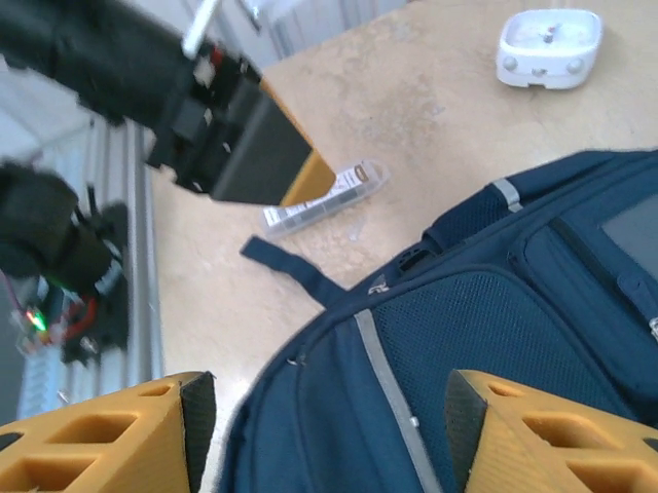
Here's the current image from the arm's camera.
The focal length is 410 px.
* **the point at (x=203, y=258) distance to camera:** 434 millimetres.
* **the point at (x=542, y=409) depth (from camera):** 72 millimetres.
* **depth reading for the point at (x=633, y=78):** 402 millimetres.
